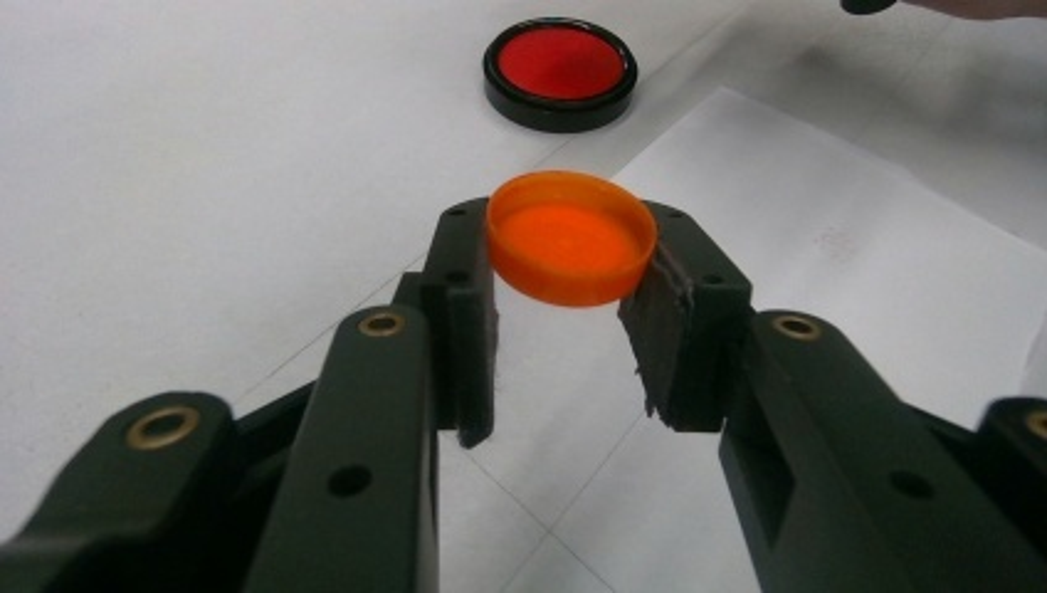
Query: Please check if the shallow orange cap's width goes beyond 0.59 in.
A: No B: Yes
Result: B
